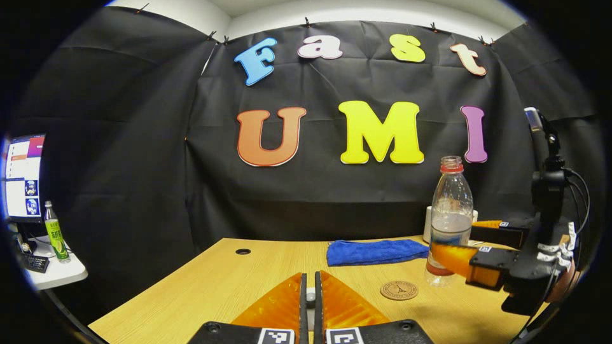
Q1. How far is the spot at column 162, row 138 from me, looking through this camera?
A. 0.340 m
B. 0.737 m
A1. B

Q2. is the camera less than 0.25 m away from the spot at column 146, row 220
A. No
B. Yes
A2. A

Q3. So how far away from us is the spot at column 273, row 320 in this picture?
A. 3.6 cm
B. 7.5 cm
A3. B

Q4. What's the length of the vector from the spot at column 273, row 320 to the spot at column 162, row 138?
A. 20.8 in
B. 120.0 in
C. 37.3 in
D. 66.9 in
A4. C

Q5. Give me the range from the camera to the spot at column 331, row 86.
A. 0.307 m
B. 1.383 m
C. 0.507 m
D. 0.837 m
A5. D

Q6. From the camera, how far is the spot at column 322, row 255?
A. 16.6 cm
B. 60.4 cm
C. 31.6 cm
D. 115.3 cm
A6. B

